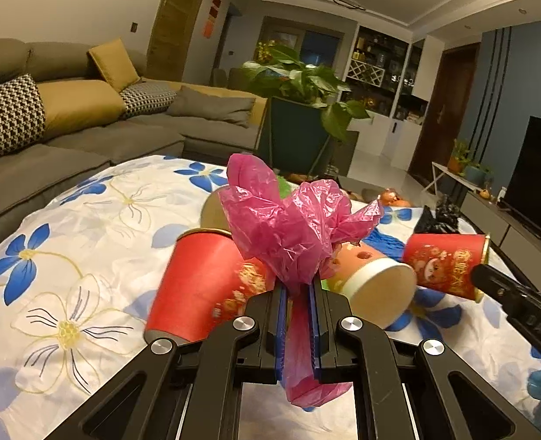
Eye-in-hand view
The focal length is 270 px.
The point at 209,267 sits 16 cm from the camera.
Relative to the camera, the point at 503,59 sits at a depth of 164 cm.
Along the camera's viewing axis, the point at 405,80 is 383 cm out.
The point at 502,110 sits 177 cm from the camera.
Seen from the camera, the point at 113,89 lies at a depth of 130 cm.
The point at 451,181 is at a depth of 260 cm.
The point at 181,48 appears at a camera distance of 266 cm.
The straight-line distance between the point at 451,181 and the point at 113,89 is 341 cm.
